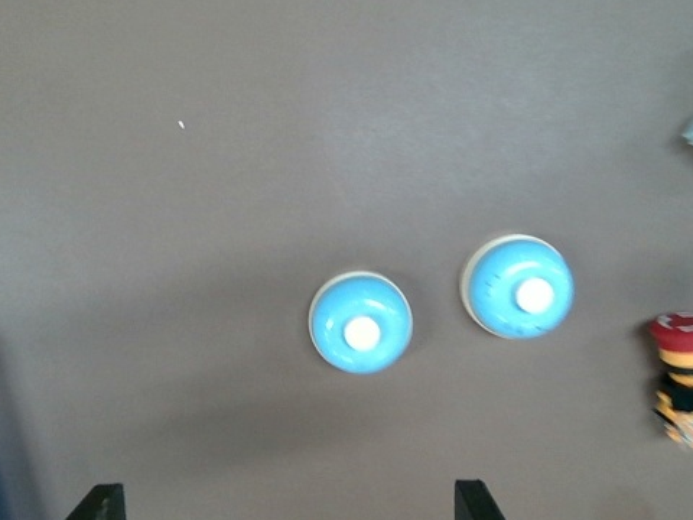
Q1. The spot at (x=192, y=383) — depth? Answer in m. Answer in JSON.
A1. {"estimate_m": 0.362}

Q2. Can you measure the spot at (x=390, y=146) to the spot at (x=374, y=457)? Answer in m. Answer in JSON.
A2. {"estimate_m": 0.201}

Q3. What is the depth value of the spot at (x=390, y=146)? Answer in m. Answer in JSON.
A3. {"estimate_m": 0.347}

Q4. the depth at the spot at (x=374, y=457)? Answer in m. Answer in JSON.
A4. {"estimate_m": 0.366}

